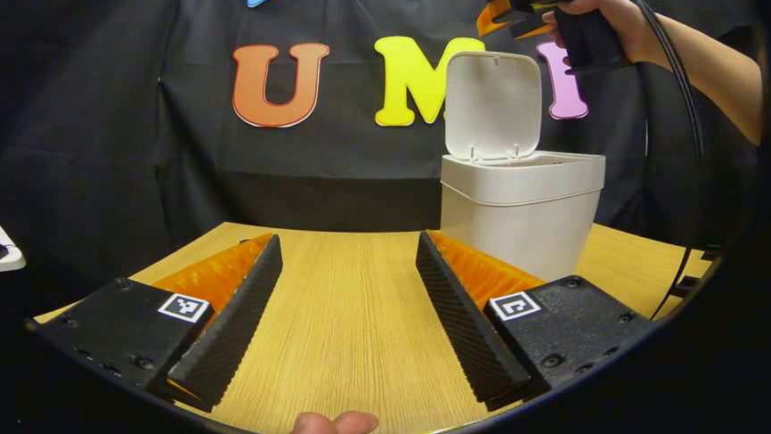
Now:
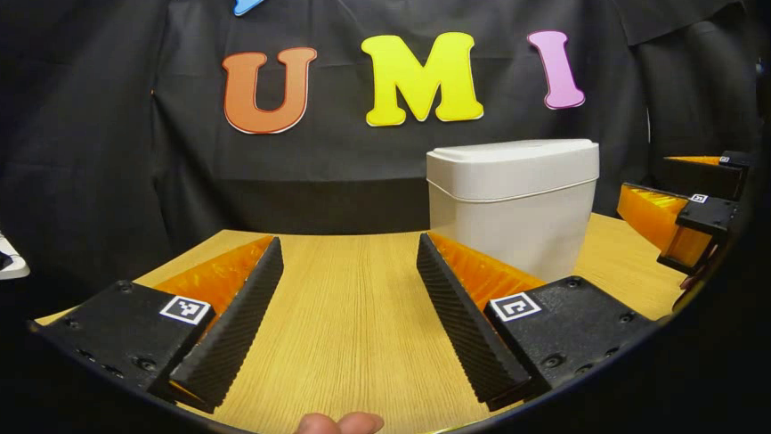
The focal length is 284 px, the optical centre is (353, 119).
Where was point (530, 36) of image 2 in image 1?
[539, 46]
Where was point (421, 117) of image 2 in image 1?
[430, 119]
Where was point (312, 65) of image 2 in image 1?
[323, 61]
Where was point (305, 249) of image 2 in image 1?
[309, 244]
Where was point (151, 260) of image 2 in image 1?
[150, 253]
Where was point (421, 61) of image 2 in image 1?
[432, 64]
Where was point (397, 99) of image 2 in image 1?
[407, 100]
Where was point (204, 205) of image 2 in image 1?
[206, 196]
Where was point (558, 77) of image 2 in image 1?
[564, 89]
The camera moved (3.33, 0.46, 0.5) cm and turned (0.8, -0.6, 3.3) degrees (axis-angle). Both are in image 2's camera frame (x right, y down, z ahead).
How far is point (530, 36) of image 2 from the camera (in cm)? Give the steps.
Match in image 1: (539, 46)
Lens distortion: too large to triangulate
Depth ≈ 74.3 cm
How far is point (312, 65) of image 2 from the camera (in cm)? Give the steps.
Match in image 1: (323, 61)
Lens distortion: too large to triangulate
Depth ≈ 82.4 cm
